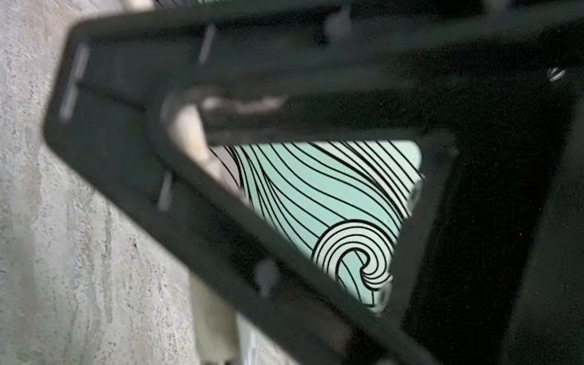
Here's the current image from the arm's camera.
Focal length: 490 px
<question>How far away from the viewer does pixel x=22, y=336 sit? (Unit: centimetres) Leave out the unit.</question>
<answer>20.2</answer>
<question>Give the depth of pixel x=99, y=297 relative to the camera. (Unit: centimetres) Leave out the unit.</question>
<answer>26.3</answer>
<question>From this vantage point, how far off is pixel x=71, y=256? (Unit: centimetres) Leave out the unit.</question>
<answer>25.9</answer>
